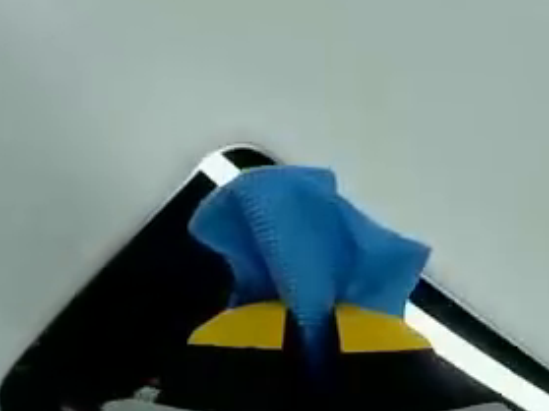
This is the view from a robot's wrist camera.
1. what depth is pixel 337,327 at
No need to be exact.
10 centimetres
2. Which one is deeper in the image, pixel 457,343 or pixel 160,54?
pixel 160,54
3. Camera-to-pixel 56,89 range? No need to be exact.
17 centimetres
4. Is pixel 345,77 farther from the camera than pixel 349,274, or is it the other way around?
pixel 345,77
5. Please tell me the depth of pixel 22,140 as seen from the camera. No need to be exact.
16 centimetres
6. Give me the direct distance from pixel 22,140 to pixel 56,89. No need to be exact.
3 centimetres
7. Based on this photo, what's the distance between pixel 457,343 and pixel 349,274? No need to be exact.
5 centimetres
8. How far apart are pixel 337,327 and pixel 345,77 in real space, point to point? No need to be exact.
11 centimetres
